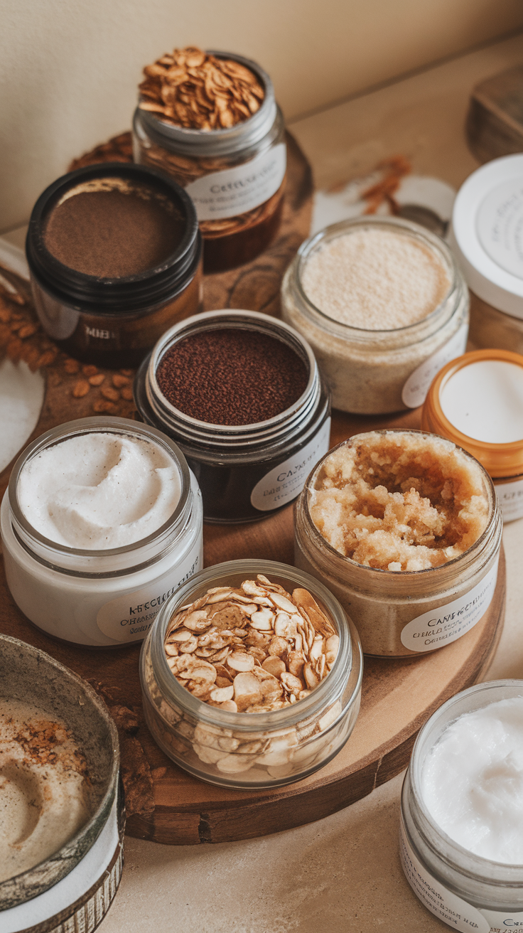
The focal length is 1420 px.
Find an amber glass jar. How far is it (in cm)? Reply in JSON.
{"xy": [224, 175], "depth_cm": 61.4}
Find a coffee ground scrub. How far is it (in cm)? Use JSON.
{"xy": [239, 408], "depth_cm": 56.5}
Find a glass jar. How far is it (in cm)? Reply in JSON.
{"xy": [254, 732], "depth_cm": 48.5}
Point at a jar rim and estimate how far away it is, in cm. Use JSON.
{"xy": [275, 715], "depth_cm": 48.4}
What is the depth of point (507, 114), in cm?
73.2
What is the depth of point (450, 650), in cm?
55.1
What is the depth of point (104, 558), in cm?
50.4
